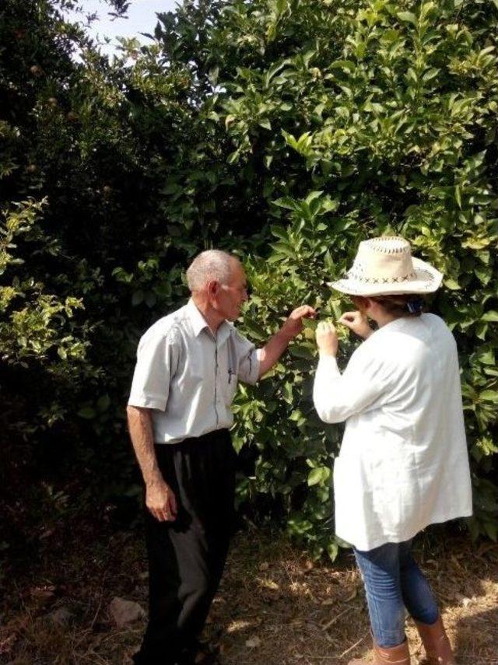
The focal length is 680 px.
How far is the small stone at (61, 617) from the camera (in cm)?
348.0
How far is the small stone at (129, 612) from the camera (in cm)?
356.2
